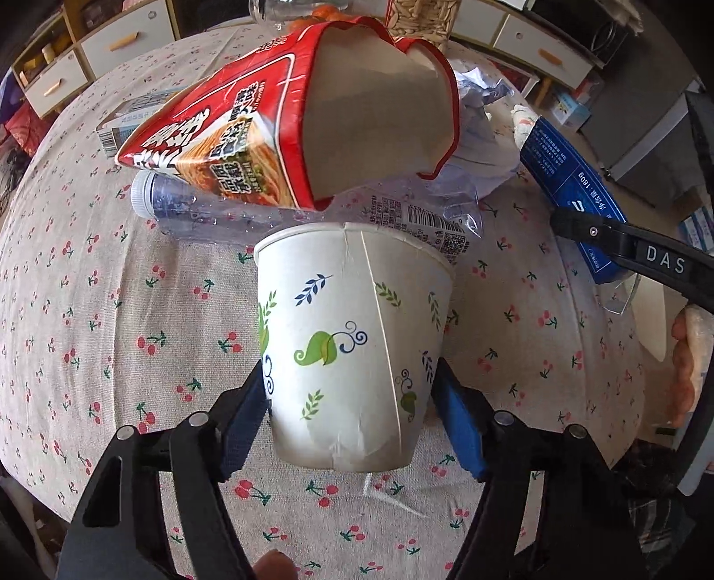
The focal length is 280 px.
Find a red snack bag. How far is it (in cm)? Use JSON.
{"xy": [325, 109], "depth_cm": 4.9}
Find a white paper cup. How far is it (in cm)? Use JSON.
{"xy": [353, 300], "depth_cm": 8.3}
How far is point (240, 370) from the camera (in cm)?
12.2
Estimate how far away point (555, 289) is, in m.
0.155
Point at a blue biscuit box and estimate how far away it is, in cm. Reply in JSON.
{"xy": [563, 176], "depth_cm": 12.3}
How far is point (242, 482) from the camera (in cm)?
10.4
